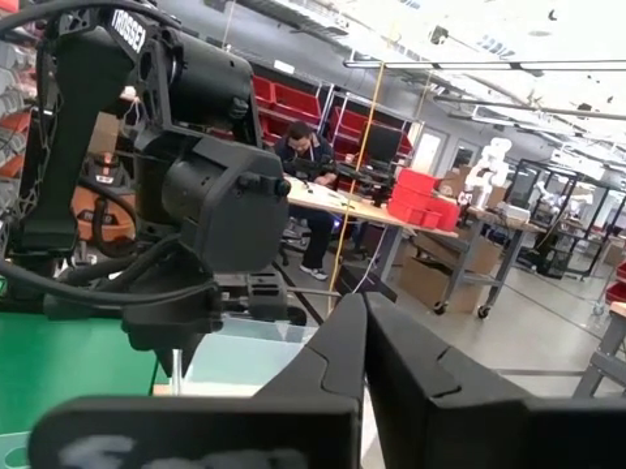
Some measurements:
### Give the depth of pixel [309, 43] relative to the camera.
Somewhere near 507.2 centimeters.

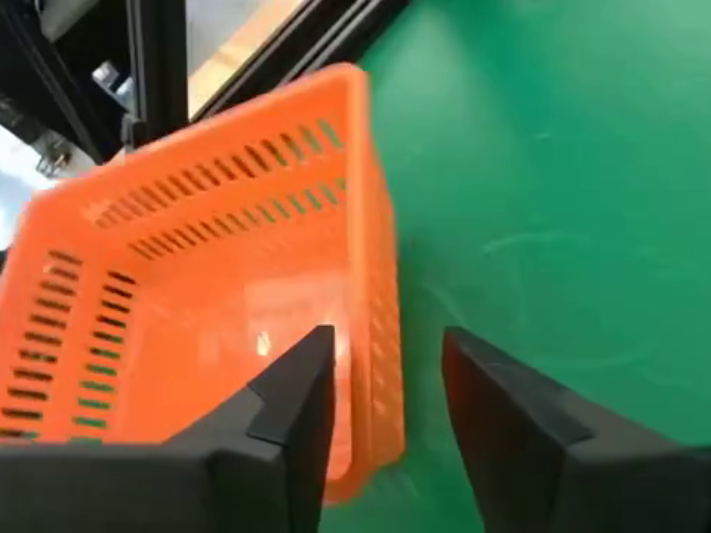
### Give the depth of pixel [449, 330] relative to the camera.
Somewhere near 10.5 centimeters.

